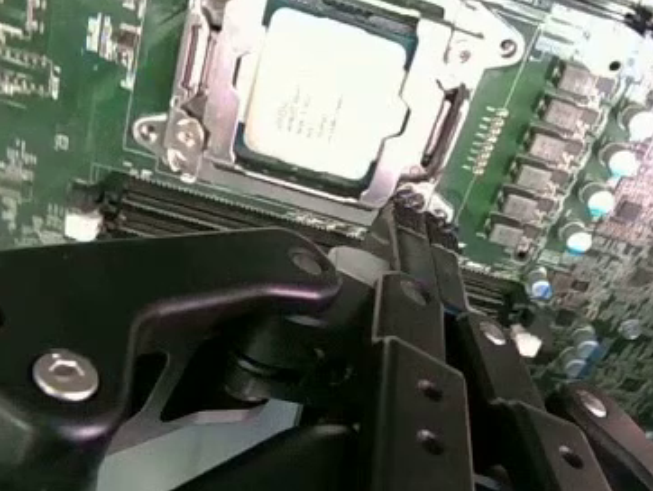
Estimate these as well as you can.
Say which is nearer to the lens: pixel column 601, row 210 or pixel column 493, row 470.
=> Pixel column 493, row 470.
How do the cpu seen at column 323, row 94 and pixel column 341, row 468 compare, which is closer to the camera?
=> Pixel column 341, row 468.
distance from camera to the metal socket bracket seen at column 197, row 42?
=> 203 mm.
Between the cpu seen at column 323, row 94 and the metal socket bracket seen at column 197, row 42, how far is it?
=> 37 mm.
Measure the straight-line distance from pixel column 280, row 116 to pixel column 493, row 470.
=> 139 mm.
What's the distance from my viewpoint to pixel column 280, row 116?
=> 211 mm.
Camera distance of pixel column 197, row 40?
=> 203 mm.
